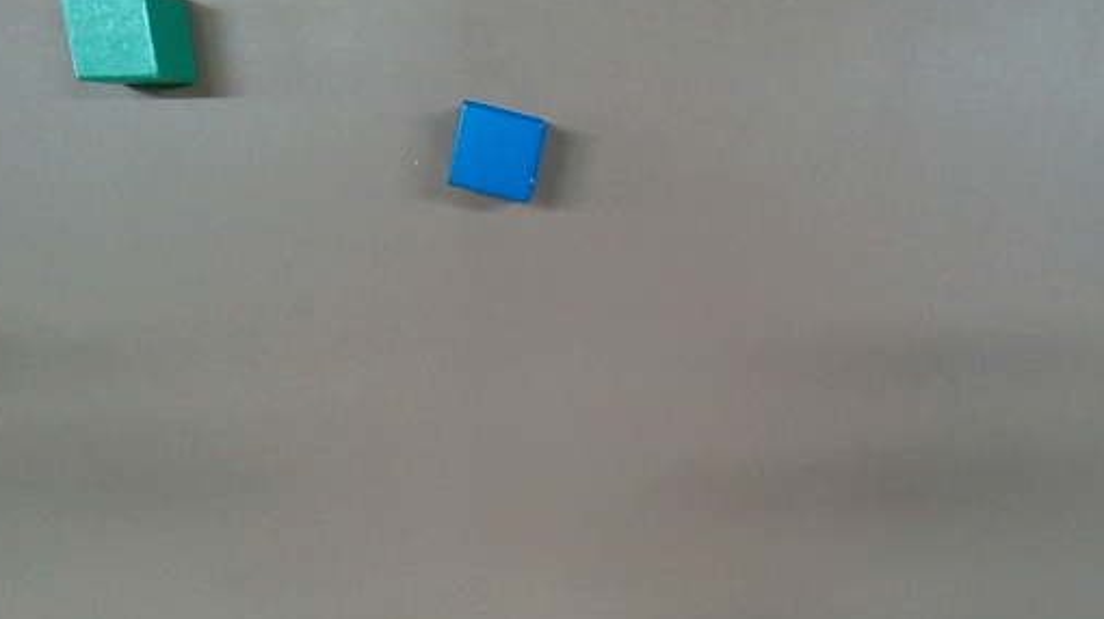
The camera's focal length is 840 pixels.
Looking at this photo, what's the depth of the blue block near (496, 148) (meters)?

~0.492 meters

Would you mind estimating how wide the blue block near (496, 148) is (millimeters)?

~49 millimeters

